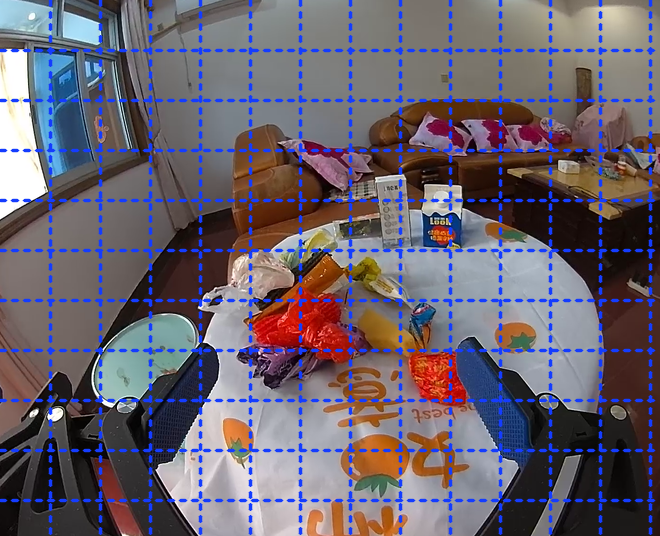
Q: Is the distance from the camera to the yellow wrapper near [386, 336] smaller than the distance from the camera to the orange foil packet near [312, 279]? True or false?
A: True
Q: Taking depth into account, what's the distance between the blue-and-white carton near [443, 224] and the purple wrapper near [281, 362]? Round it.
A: ~14 inches
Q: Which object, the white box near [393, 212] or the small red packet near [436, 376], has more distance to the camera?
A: The white box
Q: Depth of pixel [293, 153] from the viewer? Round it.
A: ~65 inches
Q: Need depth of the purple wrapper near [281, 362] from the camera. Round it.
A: ~11 inches
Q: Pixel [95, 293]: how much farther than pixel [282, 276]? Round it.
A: ~36 inches
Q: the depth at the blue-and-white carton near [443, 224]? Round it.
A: ~19 inches
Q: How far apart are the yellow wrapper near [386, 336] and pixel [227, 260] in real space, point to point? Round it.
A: ~79 inches
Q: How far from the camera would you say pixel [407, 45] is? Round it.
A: ~89 inches
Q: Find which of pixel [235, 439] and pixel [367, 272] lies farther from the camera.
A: Pixel [367, 272]
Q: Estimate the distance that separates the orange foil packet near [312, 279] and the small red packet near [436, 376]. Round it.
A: ~8 inches
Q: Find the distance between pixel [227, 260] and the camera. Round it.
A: ~83 inches
